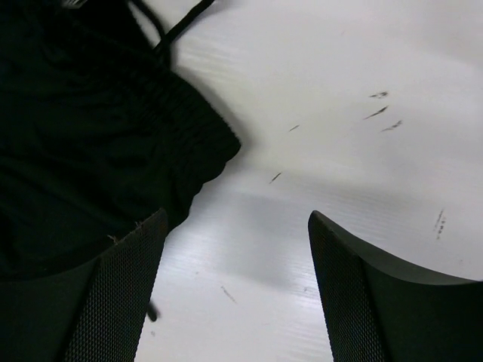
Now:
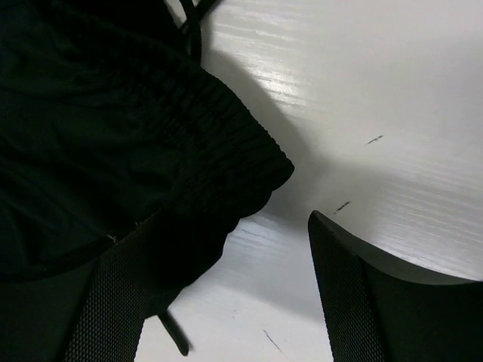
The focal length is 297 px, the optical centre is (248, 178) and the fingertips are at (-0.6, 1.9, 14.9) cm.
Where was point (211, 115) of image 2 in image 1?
[182, 107]
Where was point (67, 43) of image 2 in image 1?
[61, 55]
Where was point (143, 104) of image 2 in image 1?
[126, 102]
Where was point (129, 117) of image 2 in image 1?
[113, 112]
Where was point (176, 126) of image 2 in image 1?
[154, 117]
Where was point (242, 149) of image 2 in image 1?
[205, 130]
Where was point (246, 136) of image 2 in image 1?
[208, 120]
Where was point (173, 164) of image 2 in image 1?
[150, 147]
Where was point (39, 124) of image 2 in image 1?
[23, 120]
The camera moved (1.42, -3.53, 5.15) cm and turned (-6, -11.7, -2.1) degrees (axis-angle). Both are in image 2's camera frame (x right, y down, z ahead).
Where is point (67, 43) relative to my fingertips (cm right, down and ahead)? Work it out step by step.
In image 1: (61, 55)
Lens distortion: small
With the camera's turn undone = (61, 55) rotated by (6, 11.7, 2.1) degrees = (135, 26)
Disparity in x = 135 - 67 = 68 px
Pixels from centre = 135 - 248 = -113 px
Depth = (focal length · move right - pixels from centre · move ahead) / disparity = (297 · 1.42 - (-113) · 5.15) / 68 = (421.74 - (-581.95)) / 68 = 1003.69 / 68 = 14.8 cm
Right of the camera ≈ -9.2 cm
Down from the camera ≈ -6.8 cm
From the fingertips = (right, down, depth) - fingertips = (-9.2, -6.8, 14.8) - (-0.6, 1.9, 14.9) = (-8.6, -8.7, -0.1) cm
If I closed now, would that point be between the fingertips? no
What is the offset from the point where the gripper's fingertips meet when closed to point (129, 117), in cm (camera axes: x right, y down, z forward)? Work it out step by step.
In image 1: (113, 112)
Lens distortion: small
With the camera's turn undone = (113, 112) rotated by (6, 11.7, 2.1) degrees = (181, 80)
Disparity in x = 181 - 129 = 52 px
Pixels from centre = 181 - 248 = -67 px
Depth = (focal length · move right - pixels from centre · move ahead) / disparity = (297 · 1.42 - (-67) · 5.15) / 52 = (421.74 - (-345.05)) / 52 = 766.79 / 52 = 14.7 cm
Right of the camera = (x - centre x) · depth / focal length = (129 - 248) · 14.7 / 297 = -5.9 cm
Down from the camera = (y - centre y) · depth / focal length = (117 - 178) · 14.7 / 297 = -3.0 cm
From the fingertips = (right, down, depth) - fingertips = (-5.9, -3.0, 14.7) - (-0.6, 1.9, 14.9) = (-5.3, -4.9, -0.2) cm
If I closed now, would that point be between the fingertips? no
